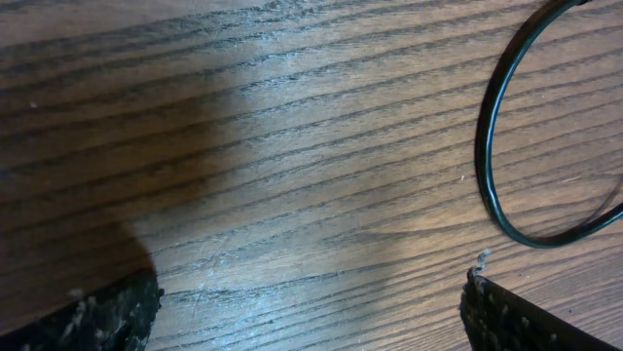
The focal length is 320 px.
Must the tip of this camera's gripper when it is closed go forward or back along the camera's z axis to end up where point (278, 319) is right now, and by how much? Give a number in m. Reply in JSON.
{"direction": "forward", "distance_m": 0.020}

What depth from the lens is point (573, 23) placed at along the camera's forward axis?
0.424 feet

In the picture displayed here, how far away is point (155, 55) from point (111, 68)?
0.037 feet

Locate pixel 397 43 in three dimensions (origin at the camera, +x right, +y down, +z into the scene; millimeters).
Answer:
(28, -45, 106)

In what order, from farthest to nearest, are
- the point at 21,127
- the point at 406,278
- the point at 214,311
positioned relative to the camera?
1. the point at 406,278
2. the point at 214,311
3. the point at 21,127

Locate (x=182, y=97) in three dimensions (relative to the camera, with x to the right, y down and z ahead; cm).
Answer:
(-3.6, -2.2, 8.8)

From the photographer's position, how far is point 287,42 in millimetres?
94

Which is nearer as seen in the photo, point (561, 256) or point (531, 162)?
point (531, 162)

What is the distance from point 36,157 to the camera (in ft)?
0.262

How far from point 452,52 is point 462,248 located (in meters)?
0.082

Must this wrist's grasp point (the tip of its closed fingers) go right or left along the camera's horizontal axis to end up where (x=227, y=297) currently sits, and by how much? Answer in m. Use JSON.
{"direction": "left", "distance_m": 0.028}

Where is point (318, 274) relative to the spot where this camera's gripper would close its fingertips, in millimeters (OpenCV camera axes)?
(3, 2, 21)

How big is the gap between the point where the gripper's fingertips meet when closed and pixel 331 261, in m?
0.023

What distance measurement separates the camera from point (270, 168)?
0.101 m

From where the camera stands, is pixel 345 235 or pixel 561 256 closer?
pixel 345 235

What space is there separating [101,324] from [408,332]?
11.9 centimetres

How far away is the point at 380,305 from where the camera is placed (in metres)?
0.130

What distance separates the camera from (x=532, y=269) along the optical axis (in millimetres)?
159

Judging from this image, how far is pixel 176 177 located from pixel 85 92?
0.031 m

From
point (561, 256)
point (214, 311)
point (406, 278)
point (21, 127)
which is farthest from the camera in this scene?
point (561, 256)

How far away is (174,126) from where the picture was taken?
89 millimetres

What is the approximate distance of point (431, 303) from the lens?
140mm

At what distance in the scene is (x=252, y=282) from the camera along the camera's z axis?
0.108 meters

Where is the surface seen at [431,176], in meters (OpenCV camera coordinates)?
(0.046, 0.000, 0.123)

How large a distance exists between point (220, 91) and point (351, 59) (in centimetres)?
4.3

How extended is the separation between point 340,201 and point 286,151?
27mm

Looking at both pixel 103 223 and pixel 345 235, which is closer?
pixel 103 223
